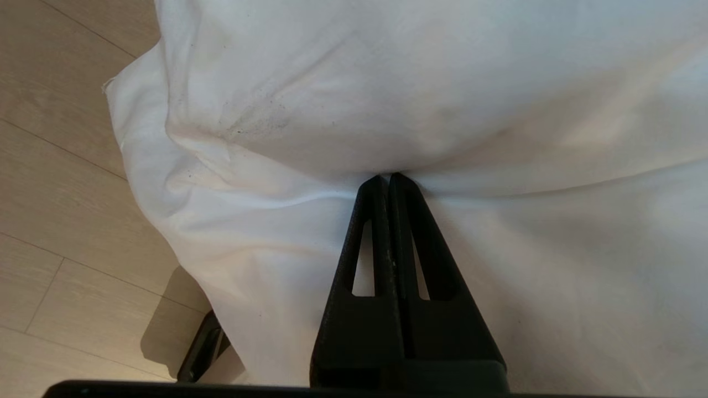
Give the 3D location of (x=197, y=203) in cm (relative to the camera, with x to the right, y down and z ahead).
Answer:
(-6.8, 0.0, 15.4)

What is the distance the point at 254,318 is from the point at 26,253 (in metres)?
0.76

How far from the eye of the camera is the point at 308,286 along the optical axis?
0.15m

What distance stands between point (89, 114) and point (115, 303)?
381mm

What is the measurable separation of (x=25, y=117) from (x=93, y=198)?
160 millimetres

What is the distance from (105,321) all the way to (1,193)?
30.6 centimetres

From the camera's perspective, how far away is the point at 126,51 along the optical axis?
21.71 inches

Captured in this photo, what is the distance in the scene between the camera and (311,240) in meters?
0.14

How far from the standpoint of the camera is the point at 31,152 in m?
0.60

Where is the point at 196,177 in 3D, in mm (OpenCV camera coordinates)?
(-67, -11, 151)

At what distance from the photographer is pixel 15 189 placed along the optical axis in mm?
625

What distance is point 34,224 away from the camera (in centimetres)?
65.1

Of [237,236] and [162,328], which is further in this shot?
[162,328]

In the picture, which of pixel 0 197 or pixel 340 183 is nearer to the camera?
pixel 340 183

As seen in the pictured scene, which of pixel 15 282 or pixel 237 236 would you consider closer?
pixel 237 236

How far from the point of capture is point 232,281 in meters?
0.17

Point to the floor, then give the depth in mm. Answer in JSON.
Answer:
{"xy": [61, 182], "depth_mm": 629}

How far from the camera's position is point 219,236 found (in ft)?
0.51
